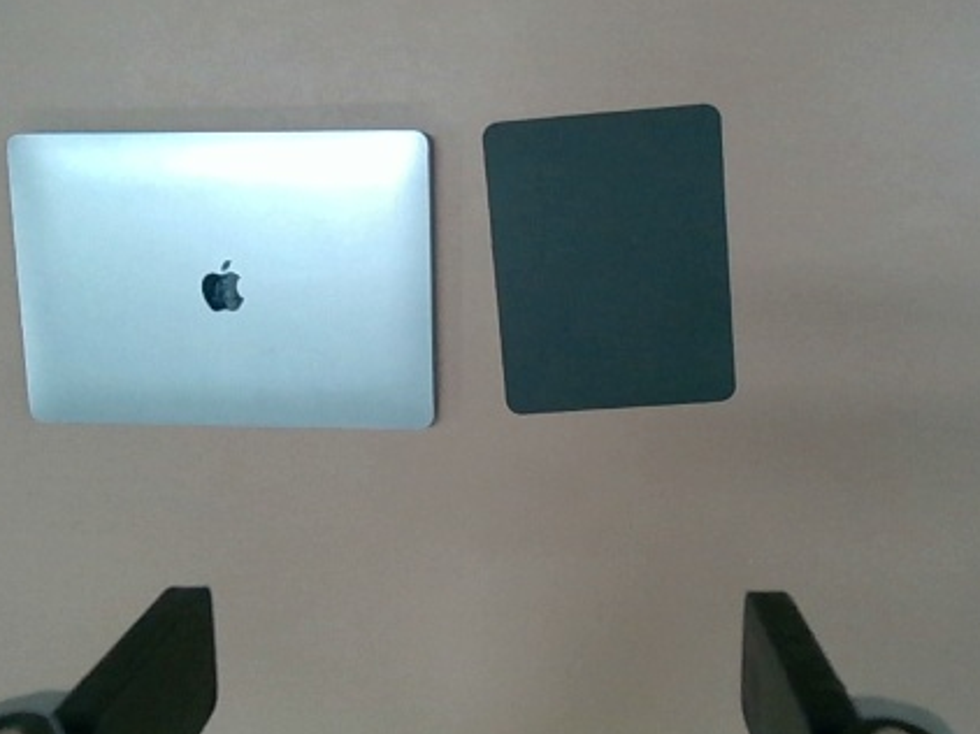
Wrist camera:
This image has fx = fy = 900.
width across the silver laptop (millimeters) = 210
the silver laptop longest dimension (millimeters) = 304
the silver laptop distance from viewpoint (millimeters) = 643
